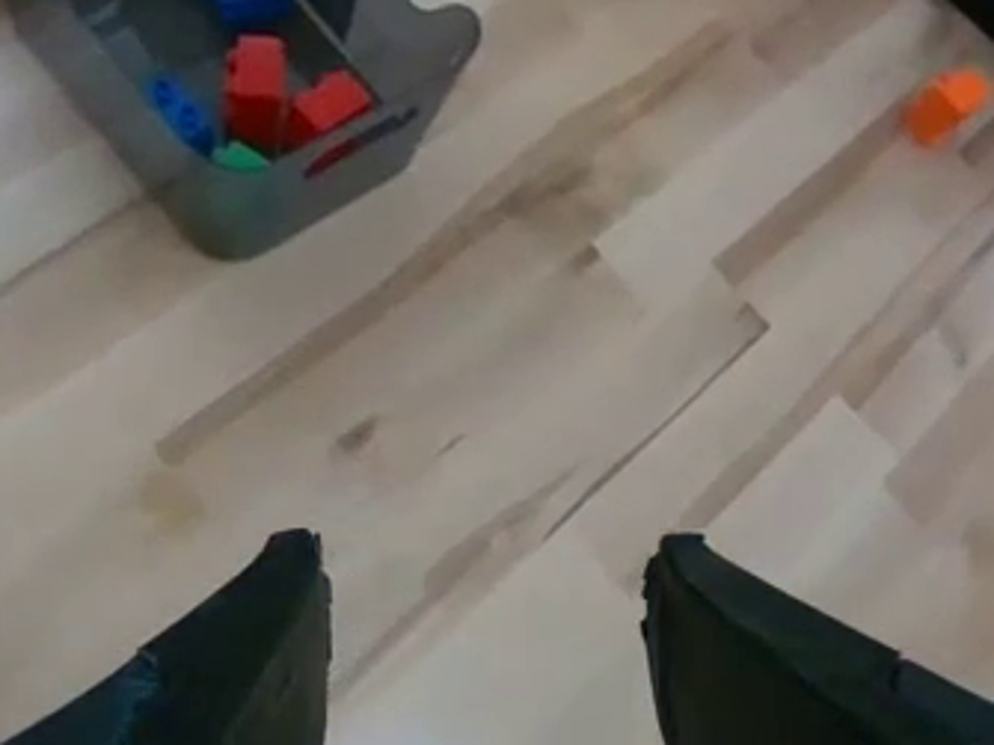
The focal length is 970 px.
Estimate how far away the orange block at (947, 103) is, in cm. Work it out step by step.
Physical size ≈ 4.9 cm
Opposite edges: (914, 137), (979, 72)
Size in pixels = √((979 − 914)² + (137 − 72)²) = 92 px
Depth = focal length × physical size / size in pixels = 970 × 4.9 / 92 = 51.7 cm
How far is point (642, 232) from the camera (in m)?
0.47
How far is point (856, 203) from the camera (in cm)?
51.0
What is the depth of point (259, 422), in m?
0.40
